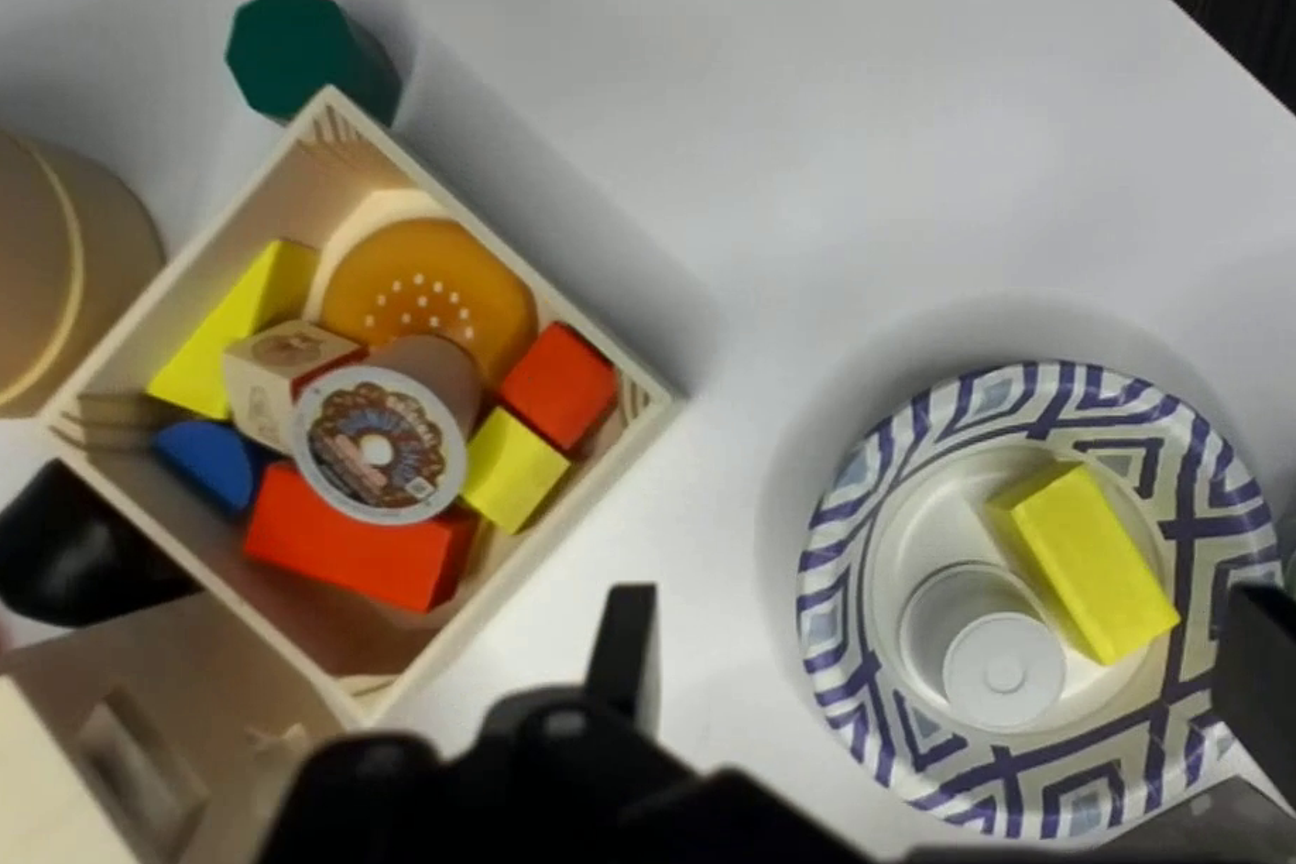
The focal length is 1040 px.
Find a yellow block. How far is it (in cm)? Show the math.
Location: (1092, 566)
Edges: (1028, 478), (1136, 649)
Apparent span = sqrt((1136 - 1028)**2 + (649 - 478)**2) = 202 px
Actual span ~ 6.2 cm
Depth = focal length * actual span / apparent span = 1040 * 6.2 / 202 = 31.9 cm
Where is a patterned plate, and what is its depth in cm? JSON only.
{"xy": [833, 614], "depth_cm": 32.0}
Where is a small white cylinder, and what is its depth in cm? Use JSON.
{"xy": [1004, 672], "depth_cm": 31.1}
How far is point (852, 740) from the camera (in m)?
0.323
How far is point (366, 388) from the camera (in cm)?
28.1
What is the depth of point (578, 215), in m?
0.346
